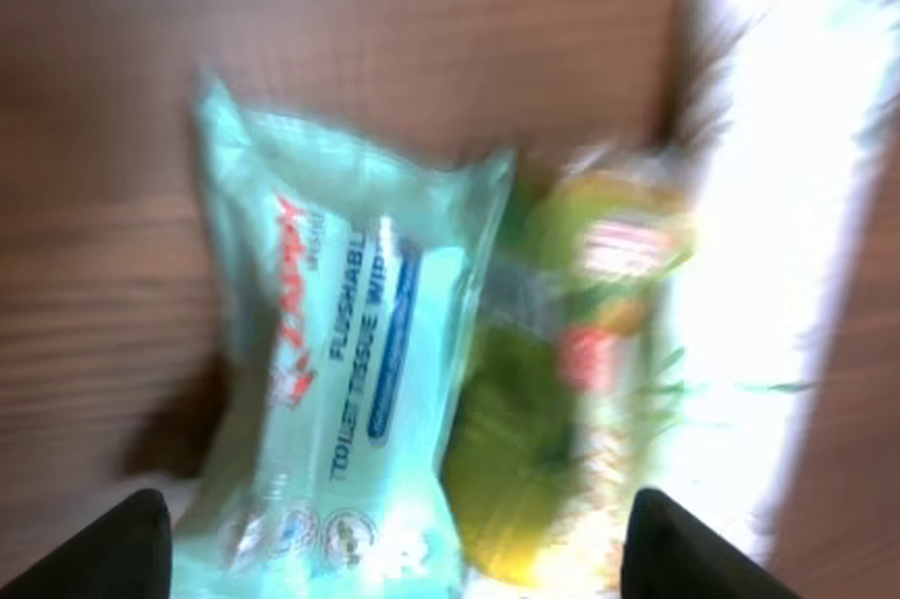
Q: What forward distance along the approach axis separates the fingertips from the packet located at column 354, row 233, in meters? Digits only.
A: 0.058
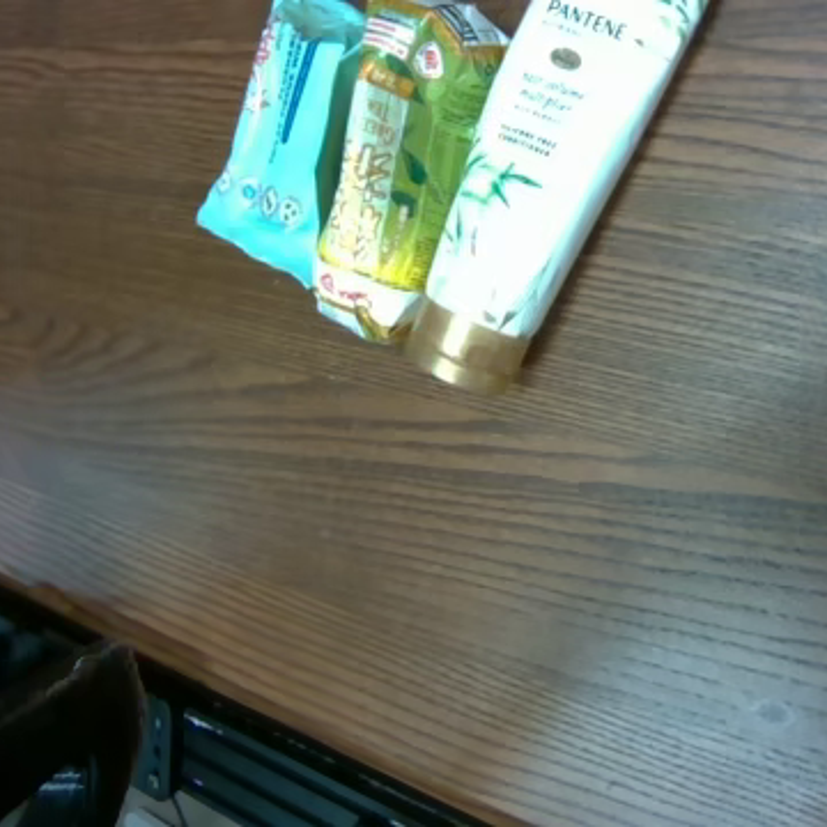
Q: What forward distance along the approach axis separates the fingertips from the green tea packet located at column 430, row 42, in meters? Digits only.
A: 0.251
